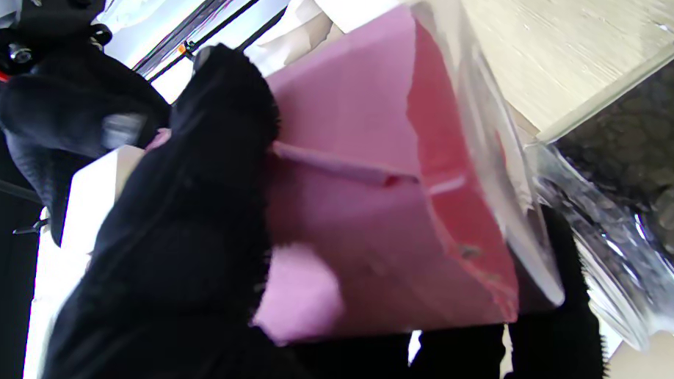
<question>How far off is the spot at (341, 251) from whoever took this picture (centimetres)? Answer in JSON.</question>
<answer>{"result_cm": 8.7}</answer>
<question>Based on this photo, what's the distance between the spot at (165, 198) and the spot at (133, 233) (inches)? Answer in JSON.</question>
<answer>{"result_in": 0.3}</answer>
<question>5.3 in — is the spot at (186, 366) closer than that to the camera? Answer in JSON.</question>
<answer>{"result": true}</answer>
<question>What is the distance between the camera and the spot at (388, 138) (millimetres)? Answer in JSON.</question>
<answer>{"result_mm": 80}</answer>
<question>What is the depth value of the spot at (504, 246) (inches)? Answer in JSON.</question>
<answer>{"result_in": 3.3}</answer>
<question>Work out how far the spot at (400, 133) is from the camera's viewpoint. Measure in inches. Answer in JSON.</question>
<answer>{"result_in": 3.1}</answer>
